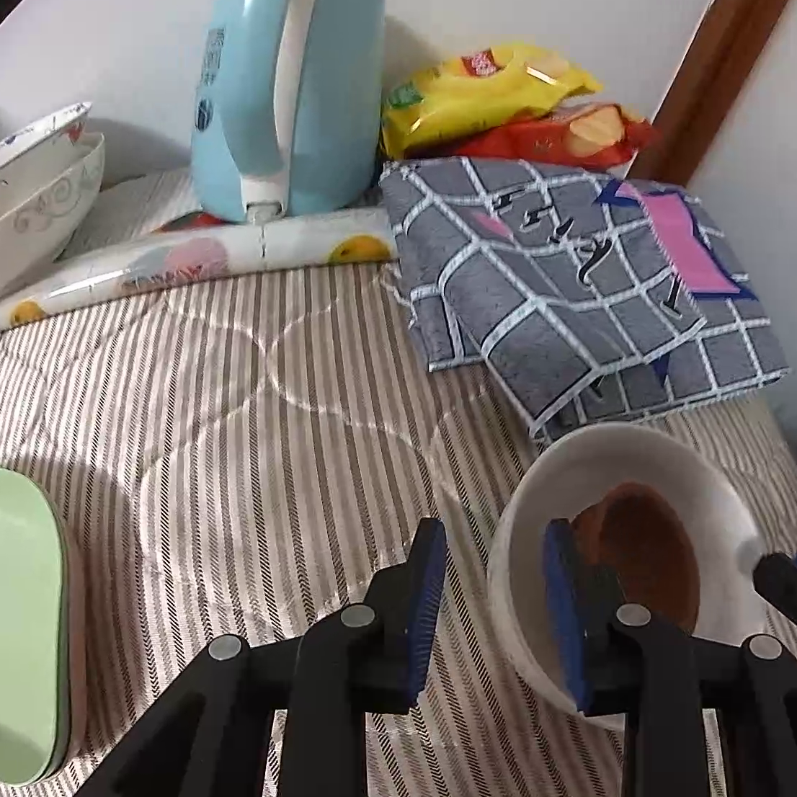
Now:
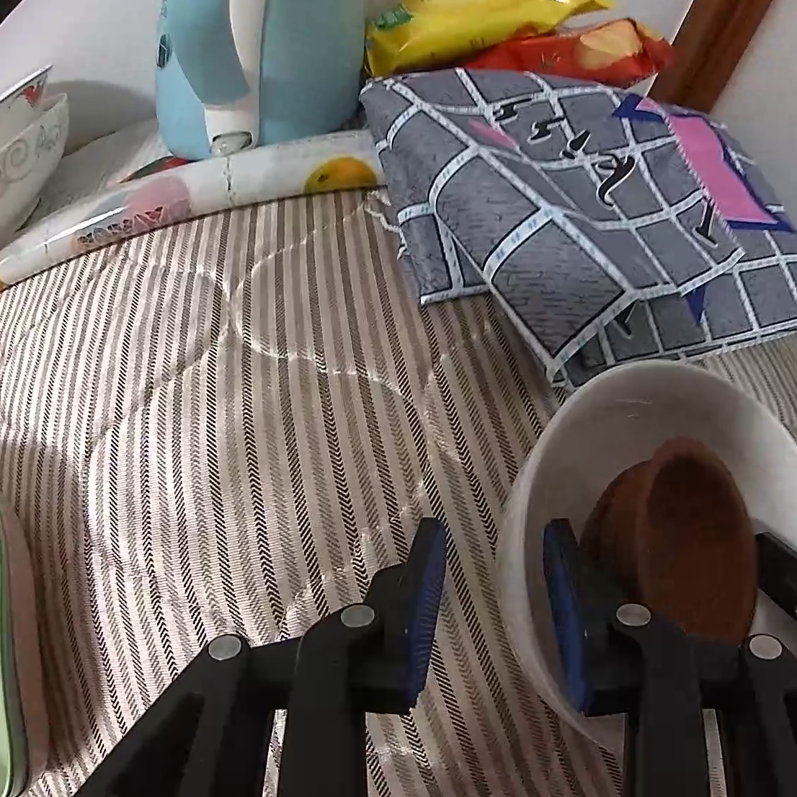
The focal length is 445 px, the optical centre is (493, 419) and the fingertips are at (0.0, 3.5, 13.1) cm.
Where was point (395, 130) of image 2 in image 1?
[411, 219]
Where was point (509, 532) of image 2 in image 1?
[498, 560]
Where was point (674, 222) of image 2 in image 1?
[644, 297]
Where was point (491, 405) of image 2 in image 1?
[484, 455]
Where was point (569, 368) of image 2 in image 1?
[548, 427]
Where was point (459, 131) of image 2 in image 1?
[464, 225]
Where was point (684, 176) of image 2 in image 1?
[655, 255]
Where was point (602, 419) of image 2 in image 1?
[573, 467]
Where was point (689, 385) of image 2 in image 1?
[646, 443]
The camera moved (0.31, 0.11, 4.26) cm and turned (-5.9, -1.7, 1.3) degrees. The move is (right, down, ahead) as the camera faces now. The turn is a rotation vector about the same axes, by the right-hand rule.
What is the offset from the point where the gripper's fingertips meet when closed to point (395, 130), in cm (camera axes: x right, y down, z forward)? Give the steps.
Match in image 1: (411, 219)
Lens distortion: too large to triangulate
Depth by eye ≈ 16.3 cm
Right of the camera ≈ -4.3 cm
Down from the camera ≈ -12.8 cm
Offset = (right, down, depth) − fingertips = (-4.3, -12.8, 16.3) − (0.0, 3.5, 13.1) = (-4.3, -16.3, 3.2) cm
If I closed now, would that point be between the fingertips? no
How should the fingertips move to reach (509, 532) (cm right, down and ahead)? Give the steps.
Match in image 1: (498, 560)
Lens distortion: too large to triangulate
Depth by eye ≈ 10.1 cm
Right of the camera = (x − centre x) × depth ÷ focal length = (509 − 493) × 10.1 ÷ 445 = 0.4 cm
Down from the camera = (y − centre y) × depth ÷ focal length = (532 − 419) × 10.1 ÷ 445 = 2.6 cm
Offset = (right, down, depth) − fingertips = (0.4, 2.6, 10.1) − (0.0, 3.5, 13.1) = (0.4, -0.9, -3.0) cm
If I closed now, would that point be between the fingertips? maybe
